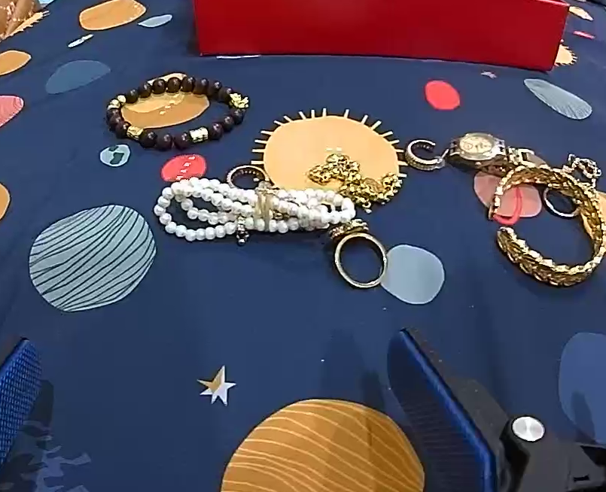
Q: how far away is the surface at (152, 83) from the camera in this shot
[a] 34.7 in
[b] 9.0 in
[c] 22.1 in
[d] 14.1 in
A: b
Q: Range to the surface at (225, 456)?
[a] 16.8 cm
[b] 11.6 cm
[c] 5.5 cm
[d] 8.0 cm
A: b
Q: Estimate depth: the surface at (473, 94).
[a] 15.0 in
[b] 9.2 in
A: b
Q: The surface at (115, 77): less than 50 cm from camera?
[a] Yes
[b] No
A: a
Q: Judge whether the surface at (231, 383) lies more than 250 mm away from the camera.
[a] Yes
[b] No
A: b
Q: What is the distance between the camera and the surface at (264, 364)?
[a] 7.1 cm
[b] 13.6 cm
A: b
